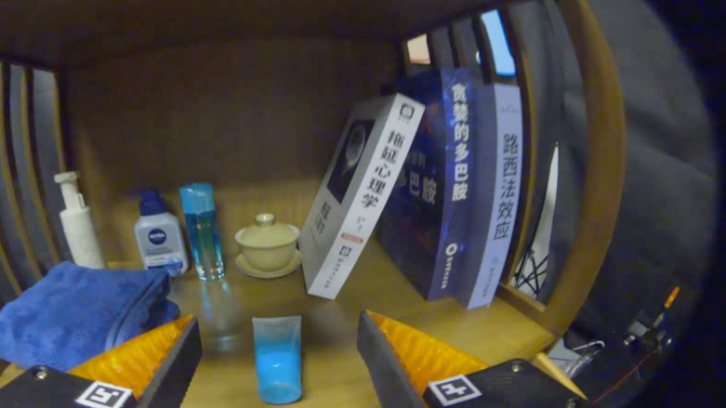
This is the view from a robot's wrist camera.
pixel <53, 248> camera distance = 22 cm
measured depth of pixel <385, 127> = 28 cm
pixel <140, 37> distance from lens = 24 cm
